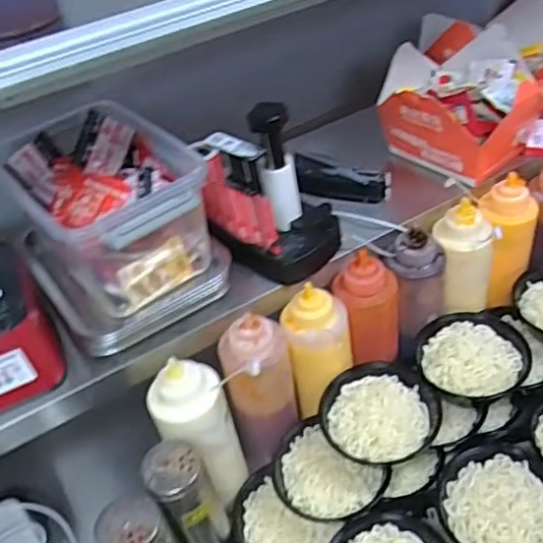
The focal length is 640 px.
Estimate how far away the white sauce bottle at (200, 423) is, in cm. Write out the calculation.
Edges: (172, 357), (225, 507)
Actual size ≈ 18.3 cm
Size in pixels = √((225 − 172)² + (507 − 357)²) = 159 px
Depth = focal length × actual size / size in pixels = 640 × 18.3 / 159 = 73.7 cm
